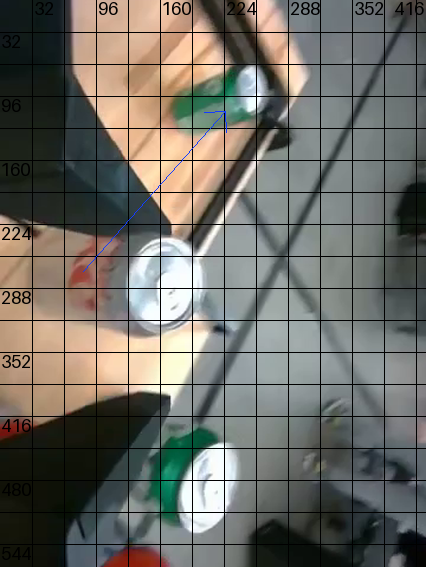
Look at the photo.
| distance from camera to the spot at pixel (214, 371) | 184.8 centimetres |
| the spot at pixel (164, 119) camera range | 54.4 centimetres |
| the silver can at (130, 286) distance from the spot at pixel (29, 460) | 13.2 centimetres |
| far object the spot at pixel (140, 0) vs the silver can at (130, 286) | the spot at pixel (140, 0) |
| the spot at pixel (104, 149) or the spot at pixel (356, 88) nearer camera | the spot at pixel (104, 149) |
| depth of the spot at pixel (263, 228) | 204.4 centimetres |
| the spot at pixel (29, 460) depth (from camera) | 7.4 centimetres |
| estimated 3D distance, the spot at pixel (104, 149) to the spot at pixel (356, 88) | 317.6 centimetres |
